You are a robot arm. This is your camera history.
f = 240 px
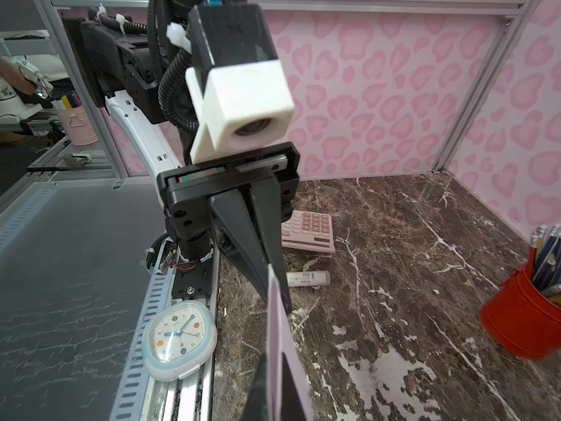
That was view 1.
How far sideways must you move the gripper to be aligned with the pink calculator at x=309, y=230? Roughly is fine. right 9 cm
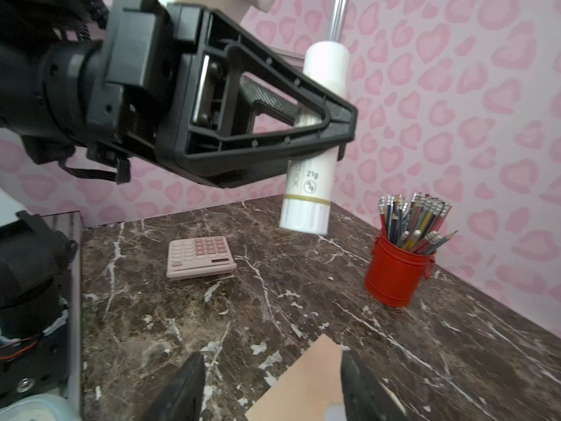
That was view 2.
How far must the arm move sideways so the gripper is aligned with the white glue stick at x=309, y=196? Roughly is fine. right 2 cm
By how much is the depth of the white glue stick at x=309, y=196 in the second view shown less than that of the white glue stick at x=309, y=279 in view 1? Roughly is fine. 33 cm
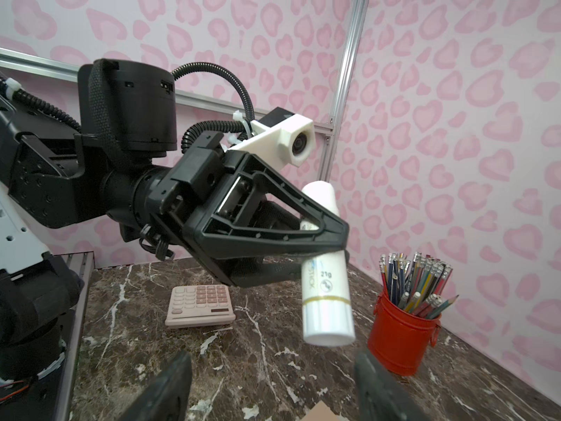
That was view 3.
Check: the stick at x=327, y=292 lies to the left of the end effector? no
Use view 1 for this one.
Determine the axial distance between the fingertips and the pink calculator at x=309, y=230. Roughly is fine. 39 cm
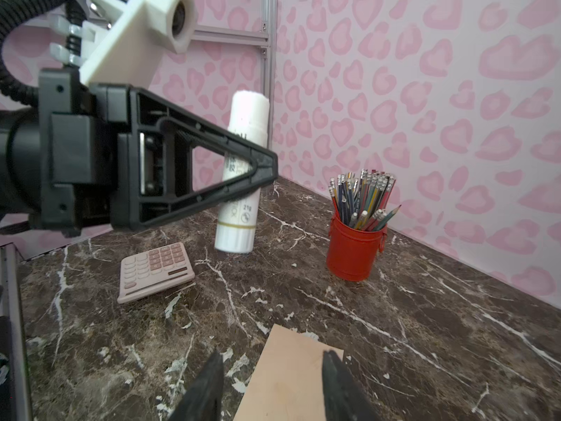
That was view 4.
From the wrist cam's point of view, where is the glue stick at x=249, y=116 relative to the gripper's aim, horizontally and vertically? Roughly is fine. left 1 cm, then up 7 cm
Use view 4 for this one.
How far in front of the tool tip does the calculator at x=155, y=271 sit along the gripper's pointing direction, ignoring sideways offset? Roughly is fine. 28 cm
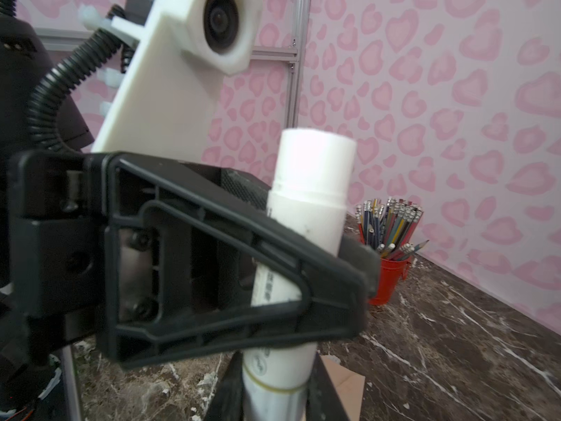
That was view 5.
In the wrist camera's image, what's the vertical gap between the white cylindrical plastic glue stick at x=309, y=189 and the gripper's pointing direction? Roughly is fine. up 6 cm
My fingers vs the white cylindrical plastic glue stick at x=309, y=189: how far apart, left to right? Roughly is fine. right 1 cm
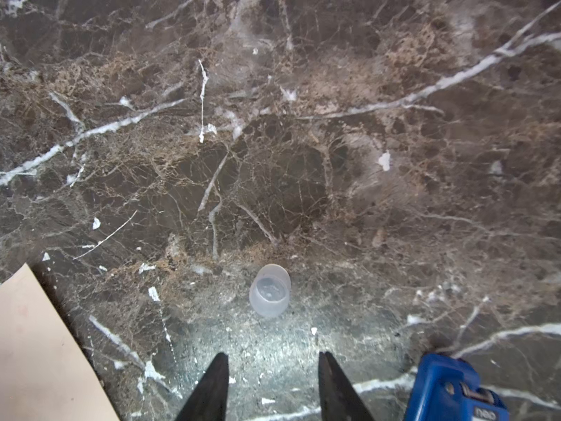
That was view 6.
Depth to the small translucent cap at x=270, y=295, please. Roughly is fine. 15 cm
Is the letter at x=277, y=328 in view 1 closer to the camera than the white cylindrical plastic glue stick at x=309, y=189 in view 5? no
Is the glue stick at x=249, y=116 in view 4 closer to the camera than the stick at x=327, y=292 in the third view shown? no
